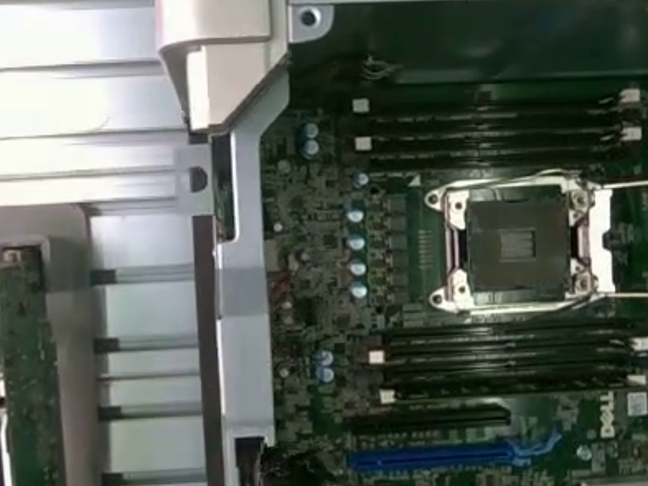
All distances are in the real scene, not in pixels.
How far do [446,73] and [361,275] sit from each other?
11.6 cm

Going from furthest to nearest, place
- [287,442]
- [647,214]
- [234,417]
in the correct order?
[647,214]
[287,442]
[234,417]

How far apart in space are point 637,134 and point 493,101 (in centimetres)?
7.7

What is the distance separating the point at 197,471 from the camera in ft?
1.21

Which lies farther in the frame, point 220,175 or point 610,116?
point 610,116

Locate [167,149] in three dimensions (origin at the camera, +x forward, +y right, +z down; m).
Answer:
(0.371, -0.091, -0.054)

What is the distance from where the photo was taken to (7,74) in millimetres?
361

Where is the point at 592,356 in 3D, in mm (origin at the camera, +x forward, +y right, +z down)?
(378, 150, 64)

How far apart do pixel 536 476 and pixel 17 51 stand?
385mm

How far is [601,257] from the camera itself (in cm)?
37.2

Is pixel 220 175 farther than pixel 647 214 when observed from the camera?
No

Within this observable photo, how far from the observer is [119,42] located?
369 mm

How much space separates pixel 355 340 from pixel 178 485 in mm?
134

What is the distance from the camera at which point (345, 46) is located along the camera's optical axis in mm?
279

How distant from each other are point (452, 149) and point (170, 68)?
7.54 inches

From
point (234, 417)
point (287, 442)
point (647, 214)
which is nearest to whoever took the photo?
point (234, 417)

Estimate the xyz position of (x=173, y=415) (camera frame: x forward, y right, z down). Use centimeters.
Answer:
(36.8, -8.8, 10.1)

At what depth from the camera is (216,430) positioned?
0.37 meters

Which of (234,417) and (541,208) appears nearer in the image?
(234,417)

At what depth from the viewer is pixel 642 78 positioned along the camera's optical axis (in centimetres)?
38.8

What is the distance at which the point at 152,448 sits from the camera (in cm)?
36.6

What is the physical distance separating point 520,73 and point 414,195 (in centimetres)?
8.5

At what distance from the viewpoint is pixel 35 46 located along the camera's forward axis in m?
0.36
